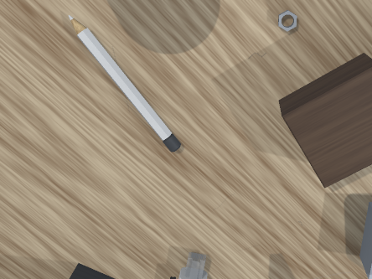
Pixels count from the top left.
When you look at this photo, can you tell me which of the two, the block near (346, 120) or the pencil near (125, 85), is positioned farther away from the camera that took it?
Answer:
When the block near (346, 120) and the pencil near (125, 85) are compared by camera distance, the farther is the pencil.
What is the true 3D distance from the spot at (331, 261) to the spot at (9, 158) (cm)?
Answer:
Straight-line distance, the spot at (331, 261) to the spot at (9, 158): 21.8cm.
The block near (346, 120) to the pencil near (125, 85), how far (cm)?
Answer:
The distance from the block near (346, 120) to the pencil near (125, 85) is 12.4cm.
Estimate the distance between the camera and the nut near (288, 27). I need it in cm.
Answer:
The camera sees the nut near (288, 27) at a depth of 23.2cm.
